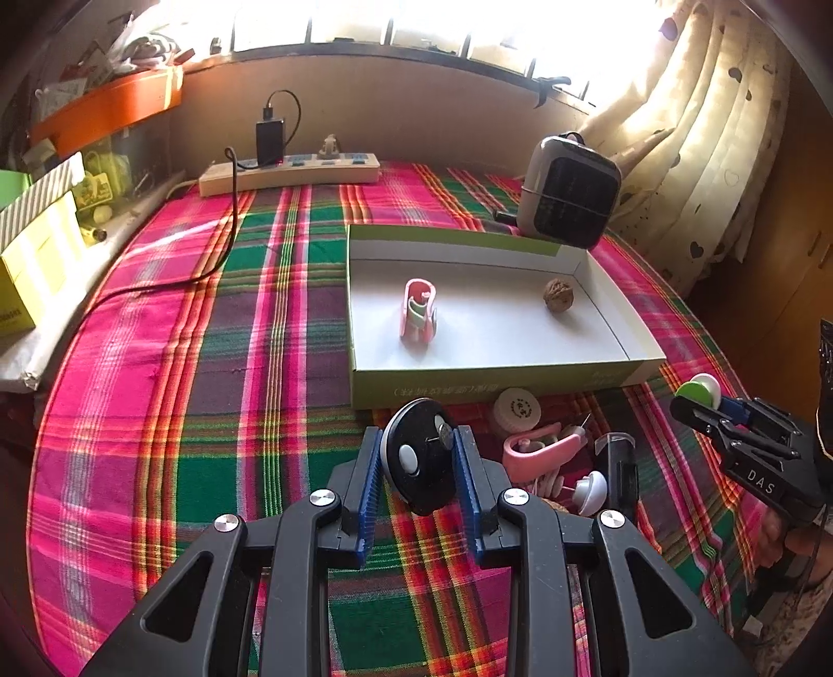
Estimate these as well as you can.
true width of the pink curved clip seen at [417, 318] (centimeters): 2.2
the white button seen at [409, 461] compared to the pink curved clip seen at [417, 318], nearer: white button
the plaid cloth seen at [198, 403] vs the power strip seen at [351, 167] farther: power strip
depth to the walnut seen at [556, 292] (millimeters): 249
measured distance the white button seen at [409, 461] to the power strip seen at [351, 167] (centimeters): 39.7
